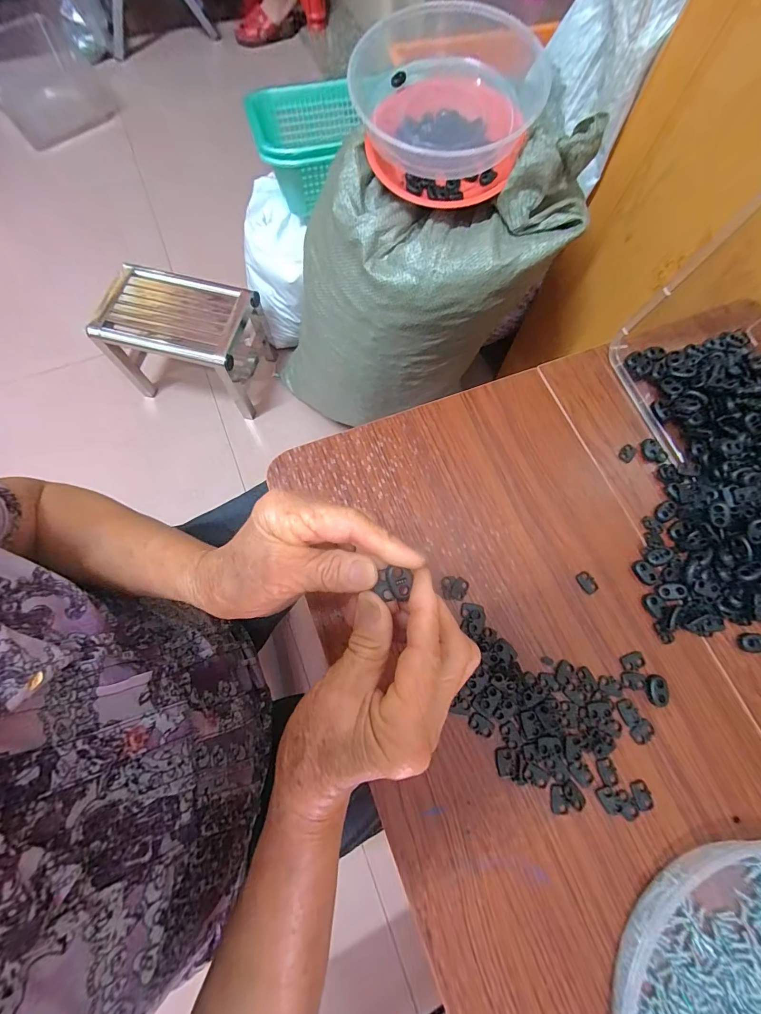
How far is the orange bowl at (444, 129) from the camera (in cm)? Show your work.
Endpoints: (365, 140), (525, 140)
Real span: about 19.9 cm
Span in the image = 525 - 365 = 160 px
Focal length: about 380 px
Depth = focal length * real span / span in the image = 380 * 19.9 / 160 = 47.3 cm
